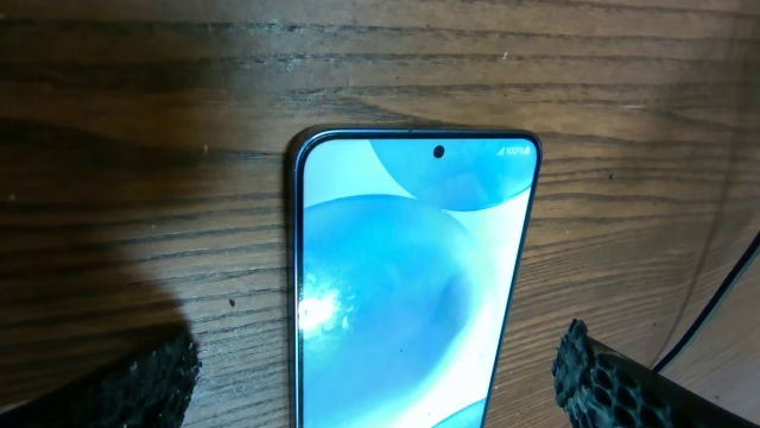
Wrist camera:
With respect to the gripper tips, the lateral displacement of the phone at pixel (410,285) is 0.9 centimeters to the right.
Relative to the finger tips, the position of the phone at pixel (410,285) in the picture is higher.
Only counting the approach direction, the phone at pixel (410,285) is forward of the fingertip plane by 2.0 centimeters.
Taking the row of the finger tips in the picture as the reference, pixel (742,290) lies above it.
